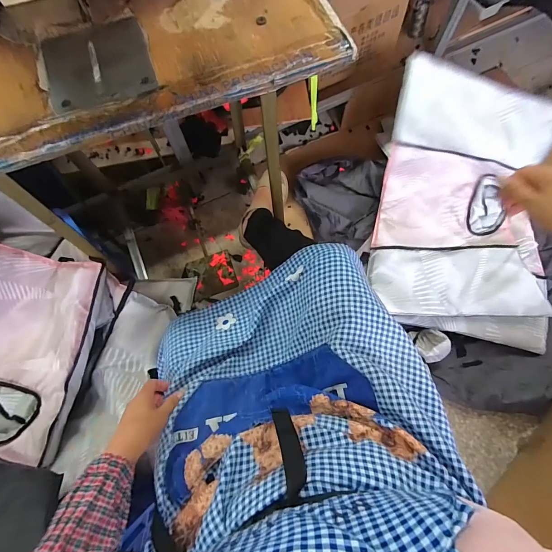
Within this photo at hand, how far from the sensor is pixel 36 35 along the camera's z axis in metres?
0.427

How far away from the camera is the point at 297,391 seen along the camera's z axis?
18.78 inches

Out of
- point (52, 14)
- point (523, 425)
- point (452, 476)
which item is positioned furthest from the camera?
point (523, 425)

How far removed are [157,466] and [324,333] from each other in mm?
306

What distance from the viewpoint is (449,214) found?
1026mm

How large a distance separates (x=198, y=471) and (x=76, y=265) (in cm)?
52.0

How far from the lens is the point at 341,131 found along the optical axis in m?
1.269

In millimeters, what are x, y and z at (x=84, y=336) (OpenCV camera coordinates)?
(-414, 131, 695)

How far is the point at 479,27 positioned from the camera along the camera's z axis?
1.215m

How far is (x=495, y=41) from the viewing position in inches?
53.52

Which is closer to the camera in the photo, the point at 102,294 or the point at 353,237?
the point at 102,294

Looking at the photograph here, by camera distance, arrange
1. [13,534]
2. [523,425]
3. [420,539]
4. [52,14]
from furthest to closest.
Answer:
[523,425], [13,534], [52,14], [420,539]

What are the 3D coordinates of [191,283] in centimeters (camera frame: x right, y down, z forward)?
(-20.3, 1.8, 76.7)

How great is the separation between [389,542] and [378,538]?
1.0cm

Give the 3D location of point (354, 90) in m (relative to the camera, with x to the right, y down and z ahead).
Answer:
(0.295, -0.696, 1.190)

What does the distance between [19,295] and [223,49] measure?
720 mm

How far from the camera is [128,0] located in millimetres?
445

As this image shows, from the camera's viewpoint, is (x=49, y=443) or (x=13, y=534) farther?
(x=49, y=443)

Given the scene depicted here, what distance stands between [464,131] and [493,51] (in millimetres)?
799

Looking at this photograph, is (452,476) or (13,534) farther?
(13,534)

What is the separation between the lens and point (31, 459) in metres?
0.658

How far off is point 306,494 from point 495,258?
3.170 ft

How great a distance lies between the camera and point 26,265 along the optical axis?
29.93 inches
